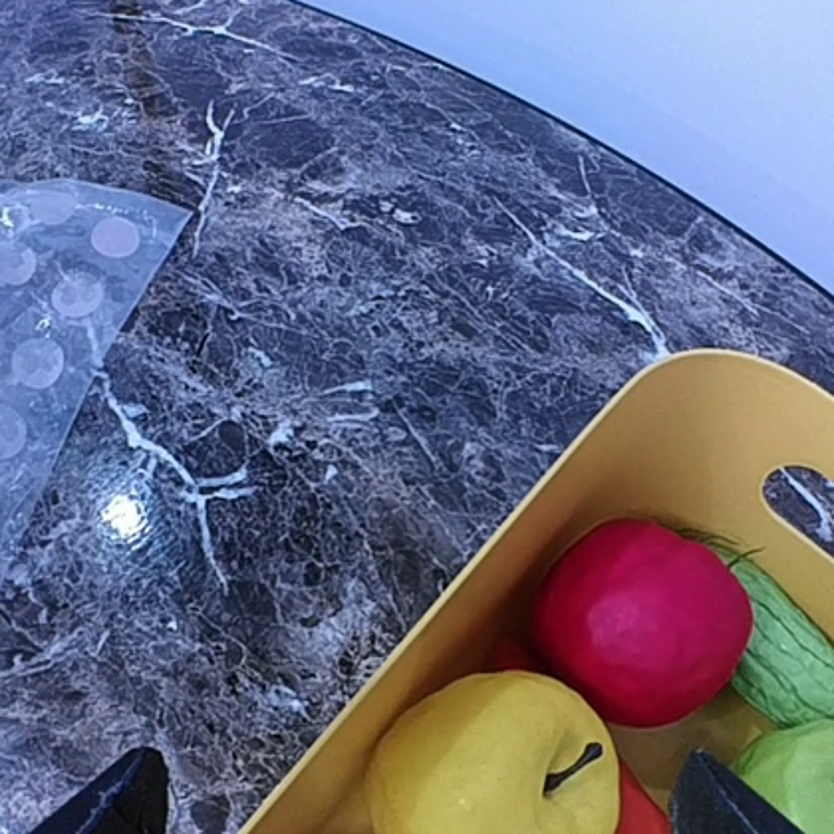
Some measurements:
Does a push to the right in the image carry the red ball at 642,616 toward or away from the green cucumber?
toward
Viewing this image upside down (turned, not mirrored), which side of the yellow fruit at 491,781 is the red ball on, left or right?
left
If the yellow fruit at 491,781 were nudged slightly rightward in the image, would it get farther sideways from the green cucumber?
no
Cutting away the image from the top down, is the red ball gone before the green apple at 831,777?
yes
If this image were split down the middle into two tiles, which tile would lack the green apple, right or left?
left
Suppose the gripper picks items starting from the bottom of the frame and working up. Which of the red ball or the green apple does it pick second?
the red ball
